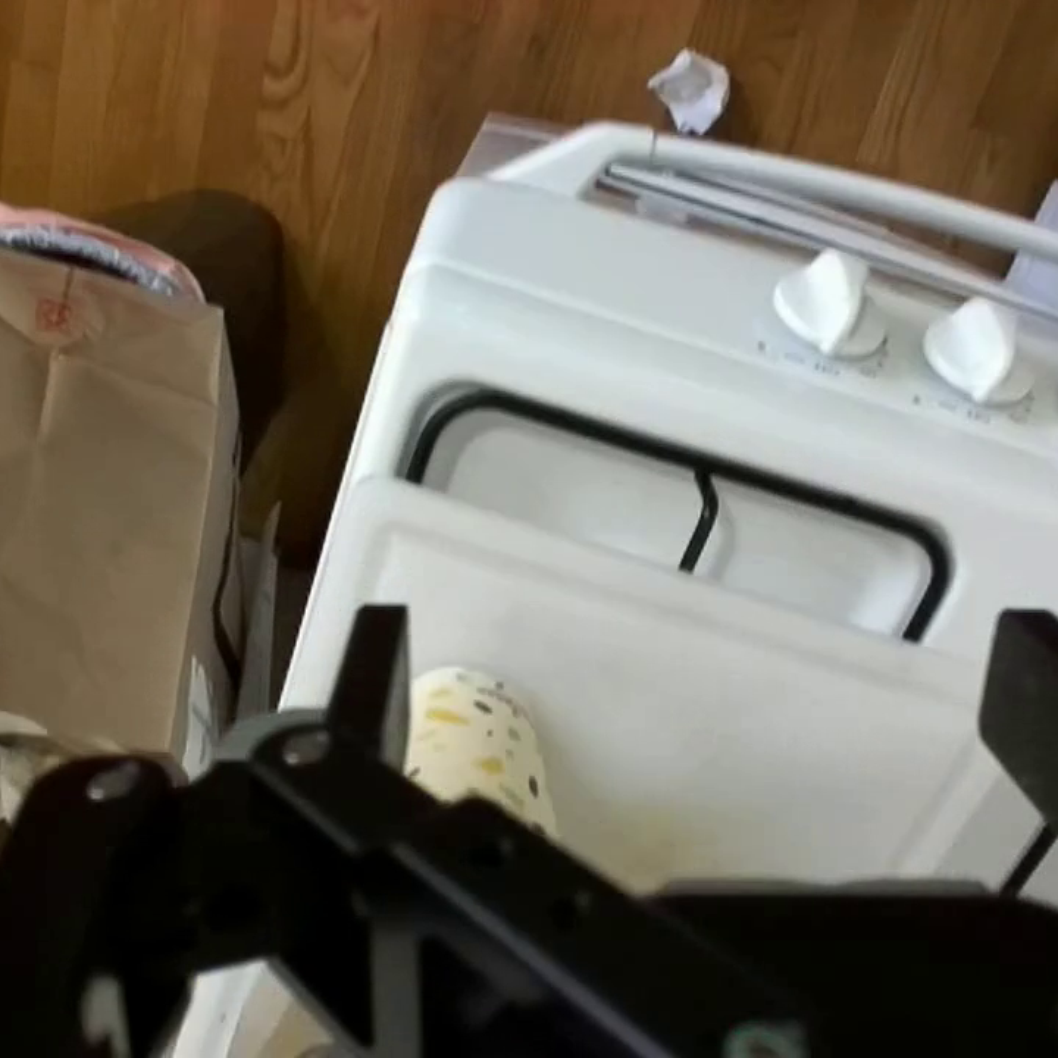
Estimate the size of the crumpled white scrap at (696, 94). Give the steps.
Real size ≈ 8.9 cm
Edges: (669, 63), (717, 118)
Apparent size = sqrt((717 - 669)^2 + (118 - 63)^2) = 73 px
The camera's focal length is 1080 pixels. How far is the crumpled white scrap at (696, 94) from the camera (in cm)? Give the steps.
Distance from the camera = focal length * real size / apparent size = 1080 * 8.9 / 73 = 131.7 cm
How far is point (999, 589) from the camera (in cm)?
45.7
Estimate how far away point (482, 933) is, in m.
0.083
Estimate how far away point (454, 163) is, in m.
1.368
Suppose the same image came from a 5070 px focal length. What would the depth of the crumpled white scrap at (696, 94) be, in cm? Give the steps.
Distance from the camera = focal length * real size / apparent size = 5070 * 8.9 / 73 = 618.1 cm
